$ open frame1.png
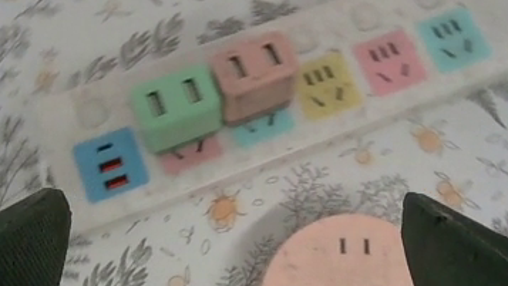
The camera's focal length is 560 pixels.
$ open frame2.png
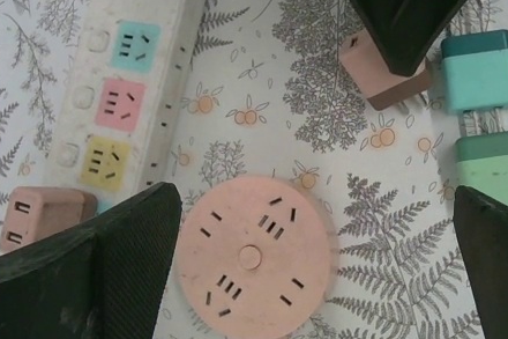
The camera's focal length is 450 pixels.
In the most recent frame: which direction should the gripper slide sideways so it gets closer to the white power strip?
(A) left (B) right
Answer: A
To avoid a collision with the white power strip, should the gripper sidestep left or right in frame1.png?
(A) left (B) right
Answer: A
